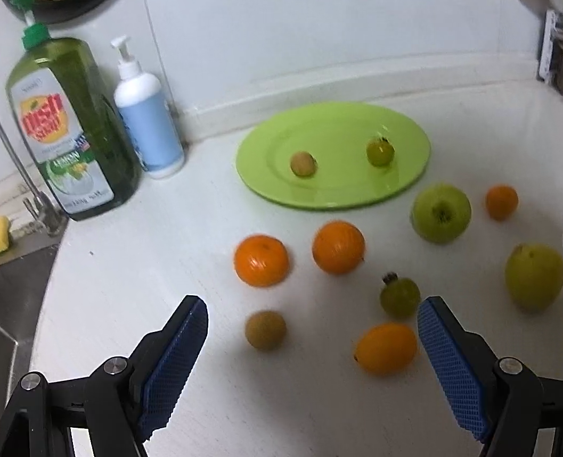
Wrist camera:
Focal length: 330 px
**More than 70 centimeters between the camera and pixel (66, 185)?**
no

**What's the camera's distance to pixel (501, 255)?**
Estimated at 23.1 centimeters.

**Hey, which is nearer the camera, pixel (551, 71) or pixel (549, 431)?**
Pixel (549, 431) is in front.

**Give me the depth of pixel (345, 387).**
That's 18.9 centimeters.

